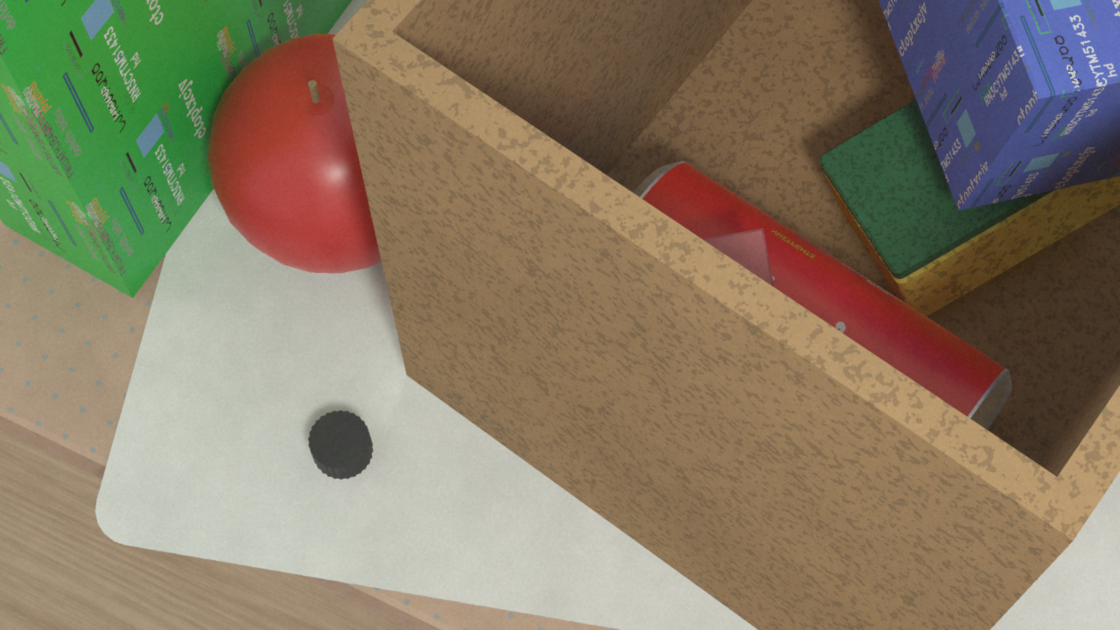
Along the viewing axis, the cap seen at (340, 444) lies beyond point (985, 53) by 81 mm.
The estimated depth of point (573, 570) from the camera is 606 mm.
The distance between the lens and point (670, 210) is 594 mm.
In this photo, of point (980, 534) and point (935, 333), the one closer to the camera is point (980, 534).
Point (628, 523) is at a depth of 598 mm.
